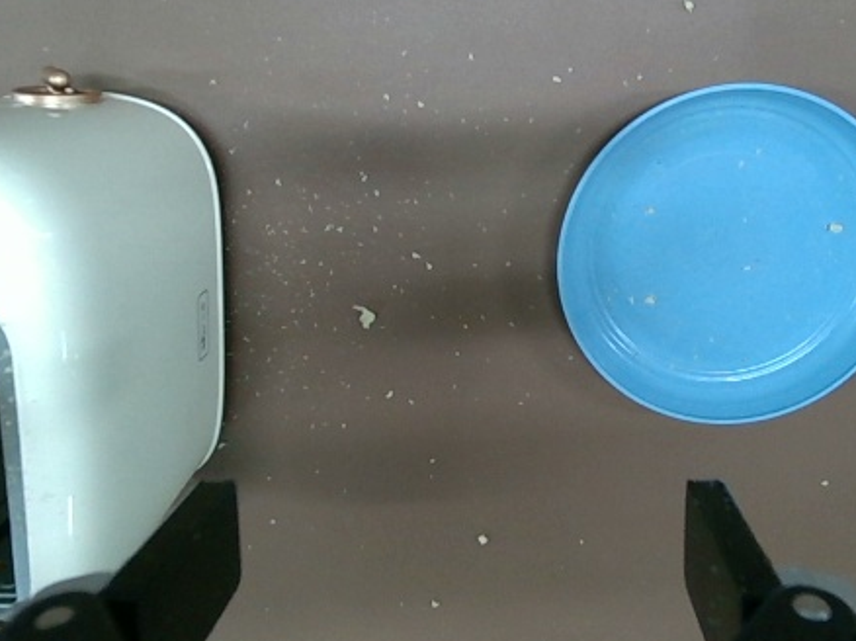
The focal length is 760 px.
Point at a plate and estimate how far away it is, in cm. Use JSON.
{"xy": [737, 235], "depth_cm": 43.5}
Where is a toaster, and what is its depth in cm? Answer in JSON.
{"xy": [51, 251], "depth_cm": 27.6}
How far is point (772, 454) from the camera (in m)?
0.478
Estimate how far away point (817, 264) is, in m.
0.439
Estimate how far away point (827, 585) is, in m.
0.501
